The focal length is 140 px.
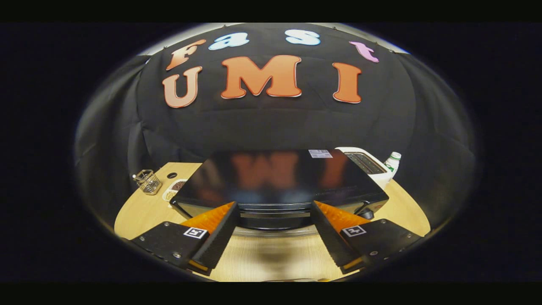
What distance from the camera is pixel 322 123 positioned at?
0.661 m

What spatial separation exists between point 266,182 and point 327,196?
3.98 inches

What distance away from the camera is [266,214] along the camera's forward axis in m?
0.170

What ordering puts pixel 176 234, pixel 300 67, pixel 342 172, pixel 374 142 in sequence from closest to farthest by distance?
pixel 176 234
pixel 342 172
pixel 300 67
pixel 374 142

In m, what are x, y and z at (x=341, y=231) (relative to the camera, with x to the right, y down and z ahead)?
(0.048, 0.060, 0.077)

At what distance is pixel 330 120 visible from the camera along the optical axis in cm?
65.1

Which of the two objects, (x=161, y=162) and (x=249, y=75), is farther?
(x=161, y=162)

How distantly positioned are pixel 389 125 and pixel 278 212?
0.889 meters

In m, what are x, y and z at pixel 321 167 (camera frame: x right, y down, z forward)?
(0.095, 0.022, 0.269)

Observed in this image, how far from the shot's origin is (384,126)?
2.041ft

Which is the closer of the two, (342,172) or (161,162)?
(342,172)

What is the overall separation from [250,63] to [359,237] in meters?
0.744

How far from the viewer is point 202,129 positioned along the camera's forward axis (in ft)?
2.309

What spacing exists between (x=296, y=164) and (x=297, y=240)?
228 millimetres

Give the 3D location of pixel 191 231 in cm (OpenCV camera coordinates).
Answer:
(-5.8, 5.9, 7.0)

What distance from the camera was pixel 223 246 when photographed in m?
0.086

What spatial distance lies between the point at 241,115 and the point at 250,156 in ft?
1.428

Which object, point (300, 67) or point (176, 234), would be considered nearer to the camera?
point (176, 234)

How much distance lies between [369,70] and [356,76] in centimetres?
11.4

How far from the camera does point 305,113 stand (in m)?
0.639

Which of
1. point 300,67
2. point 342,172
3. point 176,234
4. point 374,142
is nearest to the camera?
point 176,234

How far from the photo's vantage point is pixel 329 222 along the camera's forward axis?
98 mm

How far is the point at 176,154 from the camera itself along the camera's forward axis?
2.644ft
